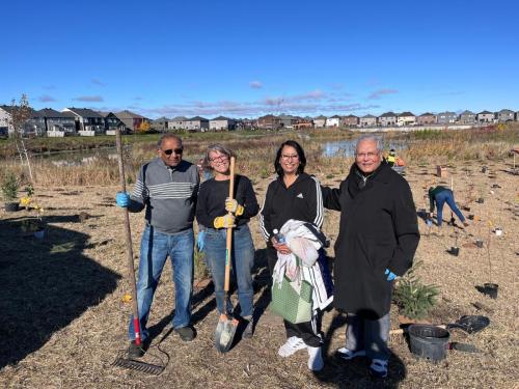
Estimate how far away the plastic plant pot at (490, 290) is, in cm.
462.9
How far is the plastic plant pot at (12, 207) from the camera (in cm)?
904.7
